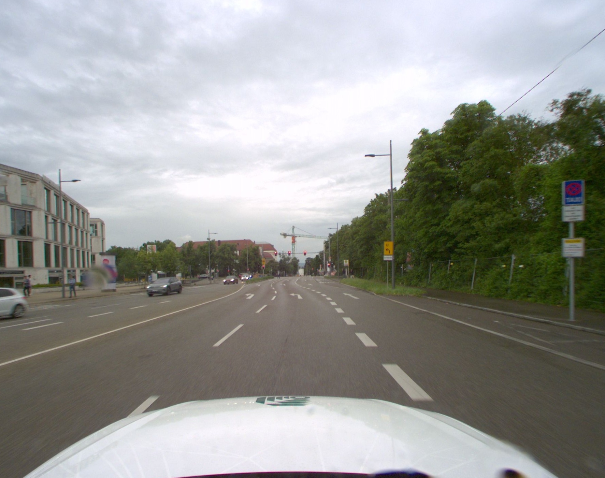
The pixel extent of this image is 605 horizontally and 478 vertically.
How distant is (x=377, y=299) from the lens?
19138 millimetres

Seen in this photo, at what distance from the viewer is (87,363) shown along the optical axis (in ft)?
17.8

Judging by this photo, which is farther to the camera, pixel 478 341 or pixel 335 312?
pixel 335 312

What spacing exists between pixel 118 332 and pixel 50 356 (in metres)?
2.53

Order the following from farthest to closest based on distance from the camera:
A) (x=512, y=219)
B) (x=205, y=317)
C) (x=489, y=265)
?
(x=489, y=265)
(x=512, y=219)
(x=205, y=317)

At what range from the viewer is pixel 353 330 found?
8847 millimetres

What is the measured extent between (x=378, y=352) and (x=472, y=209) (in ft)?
56.7

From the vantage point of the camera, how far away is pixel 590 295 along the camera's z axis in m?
11.3

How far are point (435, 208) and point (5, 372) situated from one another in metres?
24.8

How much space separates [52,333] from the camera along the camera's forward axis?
852cm

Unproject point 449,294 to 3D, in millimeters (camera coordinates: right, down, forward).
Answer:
(8248, 3193, 19256)

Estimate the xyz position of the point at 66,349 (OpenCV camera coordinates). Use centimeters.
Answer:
(-500, 229, 647)

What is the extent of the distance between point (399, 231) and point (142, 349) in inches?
1279

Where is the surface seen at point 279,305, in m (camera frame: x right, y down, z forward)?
(-1.17, 3.21, 15.77)

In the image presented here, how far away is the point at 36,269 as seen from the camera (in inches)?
1616

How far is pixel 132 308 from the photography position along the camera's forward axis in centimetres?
1581

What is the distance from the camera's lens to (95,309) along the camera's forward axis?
56.2ft

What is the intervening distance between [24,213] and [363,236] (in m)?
46.9

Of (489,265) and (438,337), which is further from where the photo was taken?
(489,265)

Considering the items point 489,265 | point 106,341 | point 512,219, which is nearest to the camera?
point 106,341

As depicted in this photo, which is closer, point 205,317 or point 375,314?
point 205,317

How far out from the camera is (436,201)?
27469 millimetres

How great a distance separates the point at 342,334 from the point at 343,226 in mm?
69112
